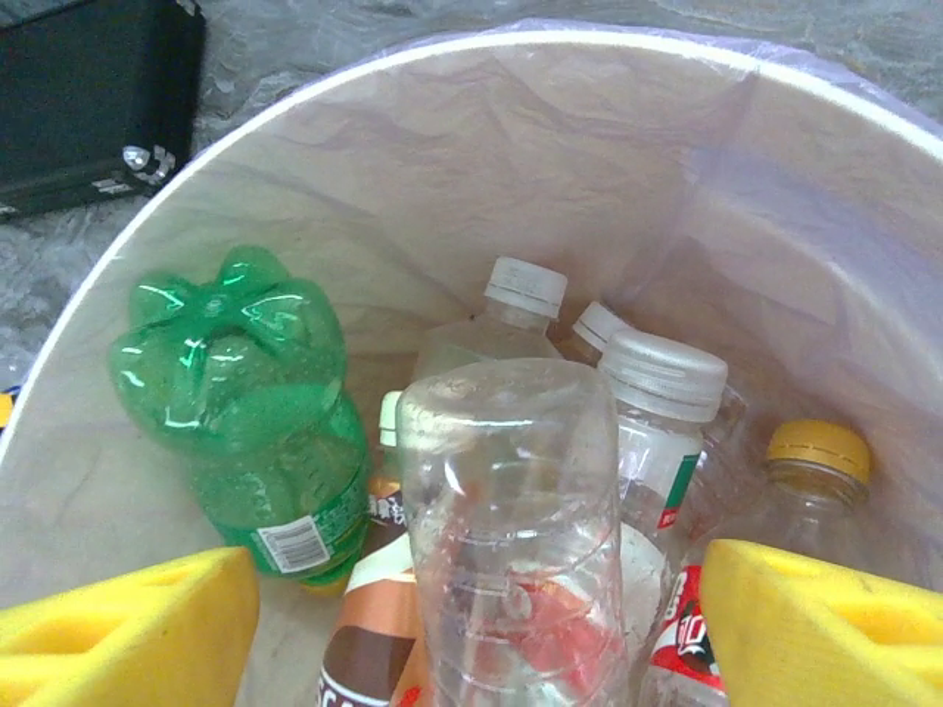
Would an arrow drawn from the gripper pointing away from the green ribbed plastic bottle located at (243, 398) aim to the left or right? right
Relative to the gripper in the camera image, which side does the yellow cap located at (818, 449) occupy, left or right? right
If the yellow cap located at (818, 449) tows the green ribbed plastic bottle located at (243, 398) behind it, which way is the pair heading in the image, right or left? right
